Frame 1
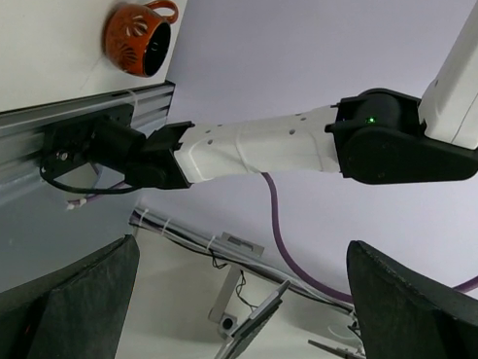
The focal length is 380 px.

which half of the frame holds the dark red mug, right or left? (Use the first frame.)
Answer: left
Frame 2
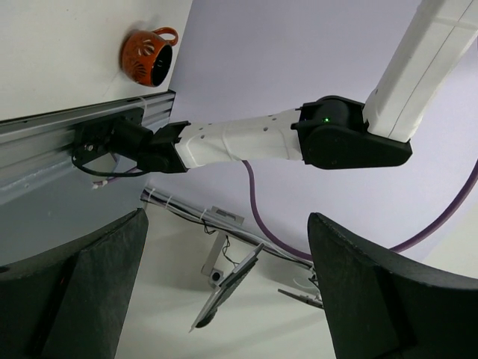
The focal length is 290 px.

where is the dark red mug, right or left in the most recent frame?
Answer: left
